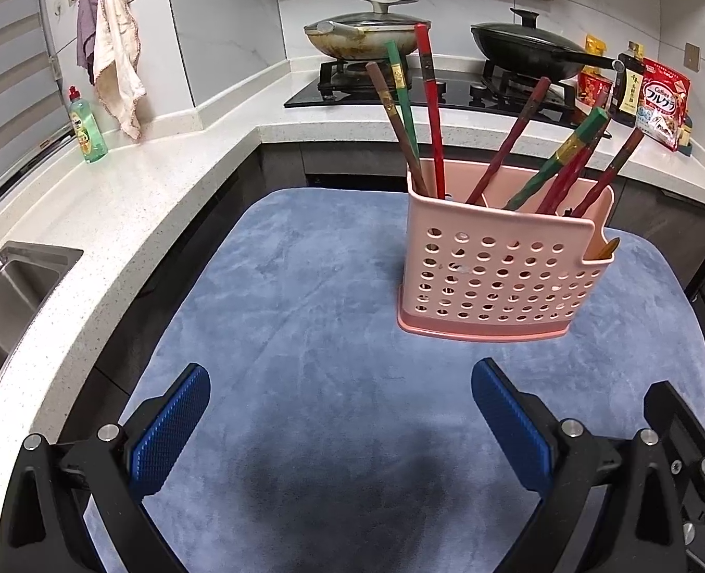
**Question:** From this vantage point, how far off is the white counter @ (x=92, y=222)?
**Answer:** 369 mm

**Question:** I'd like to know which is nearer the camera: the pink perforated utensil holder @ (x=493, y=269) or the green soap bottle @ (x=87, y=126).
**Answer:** The pink perforated utensil holder

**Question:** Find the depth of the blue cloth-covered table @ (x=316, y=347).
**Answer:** 287 mm

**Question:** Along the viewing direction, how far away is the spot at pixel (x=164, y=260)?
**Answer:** 363 mm

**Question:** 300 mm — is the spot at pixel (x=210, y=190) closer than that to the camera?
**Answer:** No

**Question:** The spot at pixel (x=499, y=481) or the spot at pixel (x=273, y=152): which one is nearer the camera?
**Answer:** The spot at pixel (x=499, y=481)

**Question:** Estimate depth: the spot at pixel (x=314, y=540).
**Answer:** 174 mm

